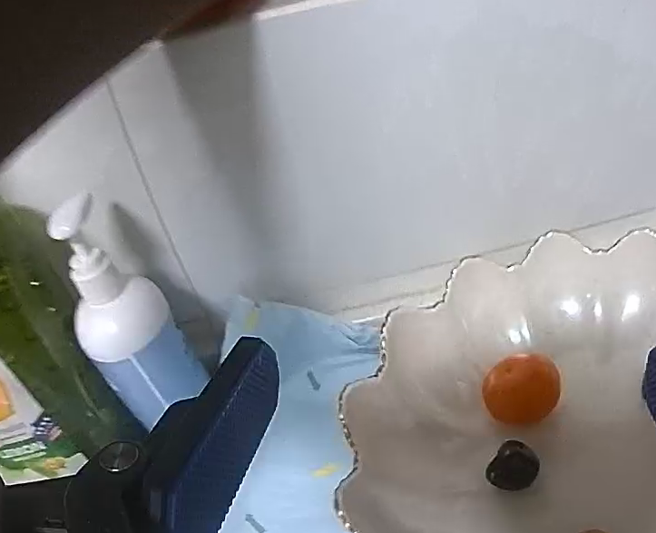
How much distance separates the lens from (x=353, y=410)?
0.285 m

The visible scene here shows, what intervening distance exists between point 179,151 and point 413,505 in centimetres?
22.8

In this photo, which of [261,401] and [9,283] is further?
[9,283]

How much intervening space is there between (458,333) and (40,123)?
276mm

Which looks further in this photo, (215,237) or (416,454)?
(215,237)

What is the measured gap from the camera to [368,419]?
0.949 ft

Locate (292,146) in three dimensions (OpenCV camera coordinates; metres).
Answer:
(-0.021, -0.066, 0.309)

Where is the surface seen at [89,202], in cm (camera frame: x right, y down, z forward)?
(-13.3, -3.1, 28.7)

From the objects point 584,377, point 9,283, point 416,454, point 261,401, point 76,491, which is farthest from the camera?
point 584,377

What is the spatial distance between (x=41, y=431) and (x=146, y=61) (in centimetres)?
21.0

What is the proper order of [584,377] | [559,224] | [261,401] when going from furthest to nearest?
[559,224], [584,377], [261,401]

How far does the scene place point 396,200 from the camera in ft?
1.097

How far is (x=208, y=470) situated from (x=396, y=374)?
23.6 cm

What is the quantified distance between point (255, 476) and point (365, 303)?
0.450 ft

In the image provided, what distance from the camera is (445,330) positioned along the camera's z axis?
33.6cm

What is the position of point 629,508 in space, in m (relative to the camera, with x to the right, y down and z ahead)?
(0.152, 0.137, 0.249)

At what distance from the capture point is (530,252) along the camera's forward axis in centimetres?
34.8

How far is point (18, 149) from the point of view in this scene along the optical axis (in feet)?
0.372

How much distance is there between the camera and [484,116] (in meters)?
0.302

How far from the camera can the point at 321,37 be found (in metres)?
0.271

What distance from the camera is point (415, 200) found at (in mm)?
335

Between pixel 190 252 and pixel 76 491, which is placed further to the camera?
pixel 190 252

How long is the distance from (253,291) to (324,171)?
0.330ft
